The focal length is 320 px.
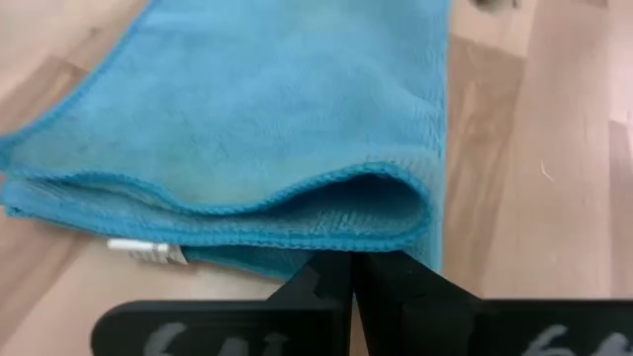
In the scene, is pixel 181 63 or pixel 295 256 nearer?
pixel 295 256

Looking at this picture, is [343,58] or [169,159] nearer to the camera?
[169,159]

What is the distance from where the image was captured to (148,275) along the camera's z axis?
4.25 inches

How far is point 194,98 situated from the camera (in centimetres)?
13.9

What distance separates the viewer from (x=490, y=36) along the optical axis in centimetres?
18.4

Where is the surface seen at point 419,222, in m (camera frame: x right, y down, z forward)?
(0.029, 0.012, 0.093)

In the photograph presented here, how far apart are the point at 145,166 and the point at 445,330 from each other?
0.386 ft

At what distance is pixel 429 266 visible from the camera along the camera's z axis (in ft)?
0.351

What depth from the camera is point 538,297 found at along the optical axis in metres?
0.116

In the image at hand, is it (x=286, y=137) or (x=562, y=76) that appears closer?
(x=286, y=137)

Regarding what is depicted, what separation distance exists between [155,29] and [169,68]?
0.091ft

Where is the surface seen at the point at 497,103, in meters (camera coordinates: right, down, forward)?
(0.088, -0.039, 0.158)

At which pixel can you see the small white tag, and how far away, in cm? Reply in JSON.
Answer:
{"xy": [145, 251], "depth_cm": 10.4}

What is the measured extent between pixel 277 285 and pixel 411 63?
0.115 metres

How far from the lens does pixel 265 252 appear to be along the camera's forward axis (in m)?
0.108

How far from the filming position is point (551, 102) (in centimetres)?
16.1

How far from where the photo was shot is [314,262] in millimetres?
75

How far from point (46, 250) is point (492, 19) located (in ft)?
0.811
